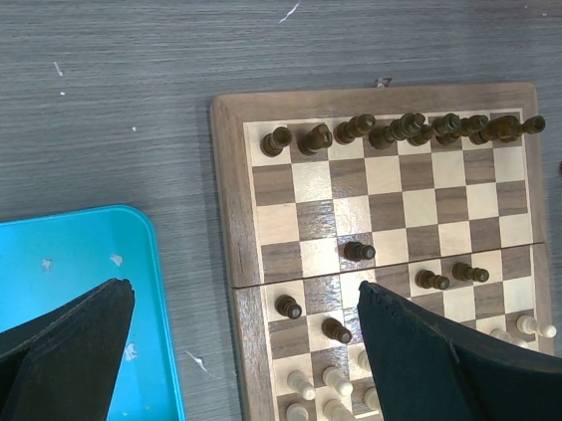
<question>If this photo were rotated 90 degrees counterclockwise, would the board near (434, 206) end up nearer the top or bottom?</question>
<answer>top</answer>
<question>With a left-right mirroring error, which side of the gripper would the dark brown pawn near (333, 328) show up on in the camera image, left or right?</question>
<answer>left</answer>
